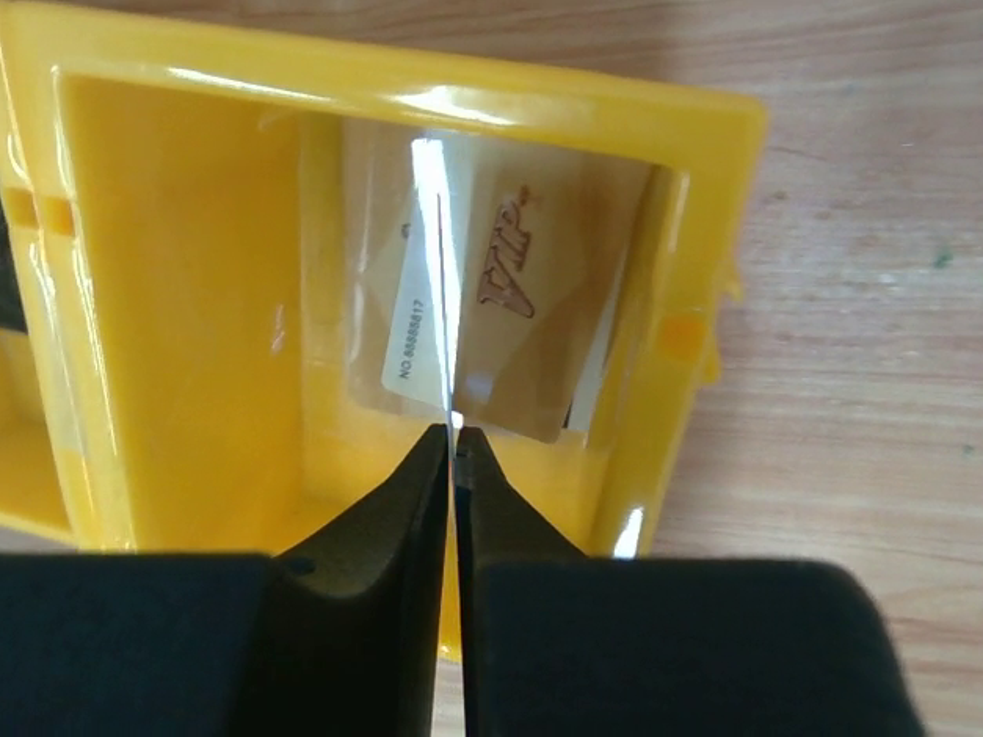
1. In the photo, does the tan credit card @ column 530, row 297 sit to the right or to the left of the fingertips?
Right
2. Looking through the camera, how would the tan credit card @ column 530, row 297 have to move, left/right, up/down and forward/back, to end up at the thin credit card @ column 439, row 251?
Left by 2.4 cm; up by 1.2 cm; forward by 0.2 cm
